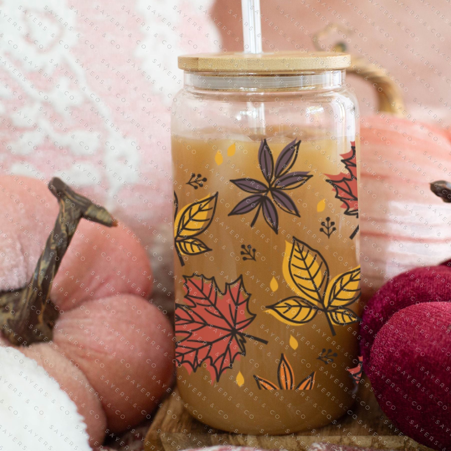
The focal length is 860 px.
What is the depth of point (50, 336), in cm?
36.5
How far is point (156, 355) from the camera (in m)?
0.385
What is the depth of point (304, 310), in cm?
35.1
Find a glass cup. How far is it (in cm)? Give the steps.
Location: (265, 239)
Edges: (263, 55), (268, 433)
Apparent size = sqrt((268 - 263)^2 + (433 - 55)^2) = 378 px
True size: about 15.4 cm
Distance = focal length * true size / apparent size = 860 * 15.4 / 378 = 35.0 cm
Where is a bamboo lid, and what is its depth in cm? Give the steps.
Location: (263, 62)
Edges: (178, 62), (348, 61)
Apparent size = sqrt((348 - 178)^2 + (62 - 61)^2) = 170 px
True size: about 6.5 cm
Distance = focal length * true size / apparent size = 860 * 6.5 / 170 = 32.9 cm
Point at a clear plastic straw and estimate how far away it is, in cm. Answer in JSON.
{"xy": [251, 10], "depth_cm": 36.1}
